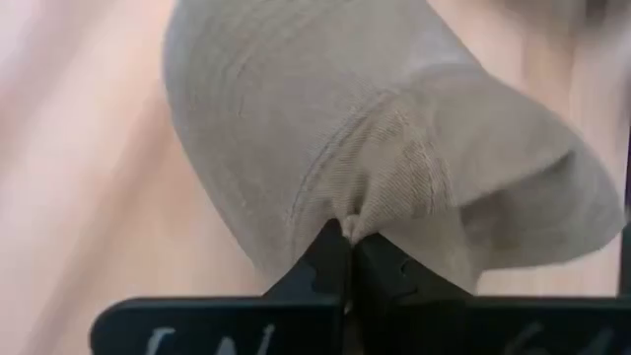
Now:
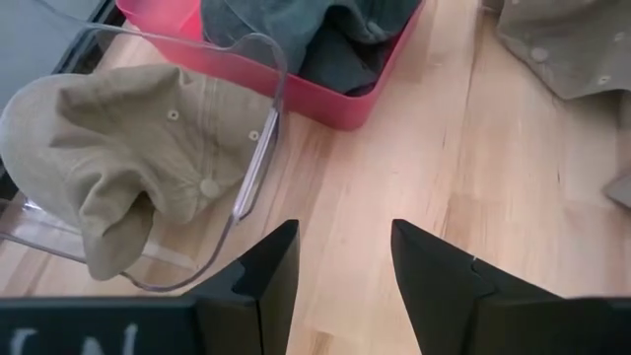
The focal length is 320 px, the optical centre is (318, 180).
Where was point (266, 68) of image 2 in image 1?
out of view
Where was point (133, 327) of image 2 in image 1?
on the gripper
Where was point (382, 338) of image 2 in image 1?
out of view
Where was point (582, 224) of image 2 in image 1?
out of view
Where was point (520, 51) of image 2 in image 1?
out of view
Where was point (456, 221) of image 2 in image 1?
out of view
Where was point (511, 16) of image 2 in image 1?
out of view
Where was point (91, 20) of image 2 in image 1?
out of view
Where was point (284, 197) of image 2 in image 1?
out of view
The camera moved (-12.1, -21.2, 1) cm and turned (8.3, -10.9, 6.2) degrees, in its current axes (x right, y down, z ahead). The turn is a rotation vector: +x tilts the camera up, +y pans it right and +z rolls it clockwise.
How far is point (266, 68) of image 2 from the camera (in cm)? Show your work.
Match in image 1: out of view, so can't triangulate
Depth: about 26.4 cm
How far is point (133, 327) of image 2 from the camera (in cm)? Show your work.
Match in image 1: it moves with the camera, so can't triangulate
Depth: about 3.5 cm
